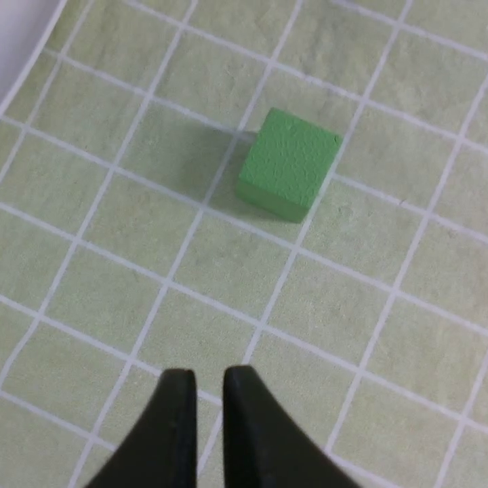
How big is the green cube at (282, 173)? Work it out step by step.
Physical size ≈ 4.4 cm
Edge pixels: (266, 210), (306, 122)
Size in pixels = √((306 − 266)² + (210 − 122)²) = 97 px
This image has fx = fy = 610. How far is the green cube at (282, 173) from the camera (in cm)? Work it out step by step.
Distance from the camera = focal length × physical size ÷ size in pixels = 610 × 4.4 ÷ 97 = 27.7 cm
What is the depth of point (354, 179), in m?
0.301
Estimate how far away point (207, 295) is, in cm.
29.6
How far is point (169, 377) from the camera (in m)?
0.111
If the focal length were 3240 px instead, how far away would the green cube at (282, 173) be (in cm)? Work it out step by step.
Distance from the camera = focal length × physical size ÷ size in pixels = 3240 × 4.4 ÷ 97 = 147.0 cm
